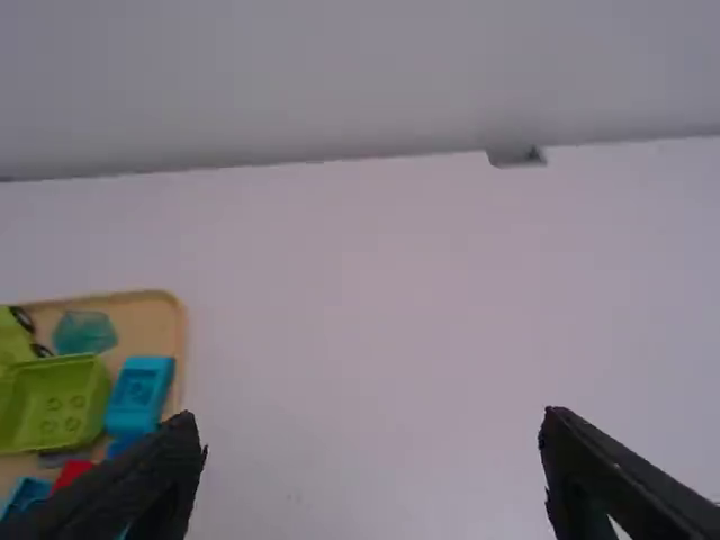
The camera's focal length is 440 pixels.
<question>Along the approach axis only, how far from the fingertips to the bright blue block seen at (x=141, y=389)?</question>
<answer>About 0.183 metres.</answer>
<question>Does the end effector need a leftward or rightward shift to align with the studded lime-green block seen at (x=55, y=406)?</question>
<answer>Left.</answer>
<question>Sideways move to line up with the bright blue block seen at (x=141, y=389), please.</question>
<answer>Left by 0.170 metres.</answer>
<question>I need the approach-axis distance from the fingertips to the studded lime-green block seen at (x=55, y=406).</question>
<answer>About 0.167 metres.</answer>
